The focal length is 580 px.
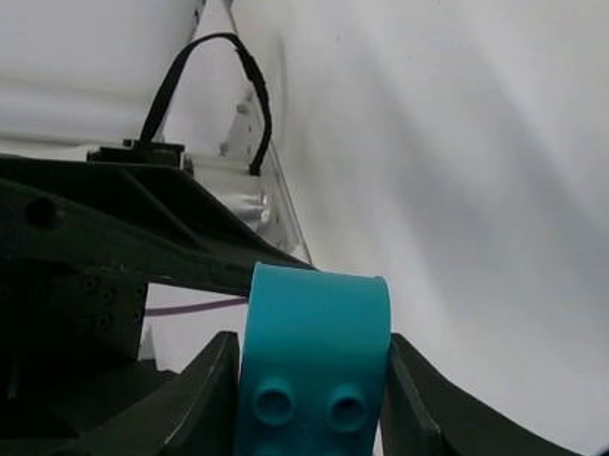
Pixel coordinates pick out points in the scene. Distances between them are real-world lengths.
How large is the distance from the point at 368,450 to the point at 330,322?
1.16 inches

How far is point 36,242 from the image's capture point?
0.15 metres

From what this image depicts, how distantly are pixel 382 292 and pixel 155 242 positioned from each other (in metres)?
0.07

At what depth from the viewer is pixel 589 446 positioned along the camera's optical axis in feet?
0.90

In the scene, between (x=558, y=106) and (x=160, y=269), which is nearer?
(x=160, y=269)

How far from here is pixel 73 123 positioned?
945 millimetres

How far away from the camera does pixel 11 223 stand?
0.15 metres

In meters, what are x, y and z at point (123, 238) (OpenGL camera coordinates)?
(-0.049, -0.003, -0.157)

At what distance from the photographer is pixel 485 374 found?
33.4 cm

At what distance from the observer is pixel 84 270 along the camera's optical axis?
19.0cm

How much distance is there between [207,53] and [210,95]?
5.7 cm

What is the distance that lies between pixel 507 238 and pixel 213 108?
485 mm

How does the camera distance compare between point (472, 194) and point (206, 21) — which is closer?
point (472, 194)

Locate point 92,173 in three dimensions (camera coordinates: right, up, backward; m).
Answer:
(-0.066, 0.017, -0.183)

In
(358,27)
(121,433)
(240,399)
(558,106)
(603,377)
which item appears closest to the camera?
(121,433)

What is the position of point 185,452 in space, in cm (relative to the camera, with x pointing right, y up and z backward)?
(-1.6, -3.0, -7.7)

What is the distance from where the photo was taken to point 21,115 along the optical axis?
0.91 m

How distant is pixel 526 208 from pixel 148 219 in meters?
0.21

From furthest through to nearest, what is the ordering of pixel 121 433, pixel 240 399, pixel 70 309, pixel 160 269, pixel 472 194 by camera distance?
pixel 472 194 → pixel 70 309 → pixel 160 269 → pixel 240 399 → pixel 121 433

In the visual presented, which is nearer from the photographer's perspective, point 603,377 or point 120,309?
point 120,309

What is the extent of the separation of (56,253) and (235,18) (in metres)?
0.60

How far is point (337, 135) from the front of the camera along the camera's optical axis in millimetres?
489

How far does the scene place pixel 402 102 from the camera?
41.4 centimetres
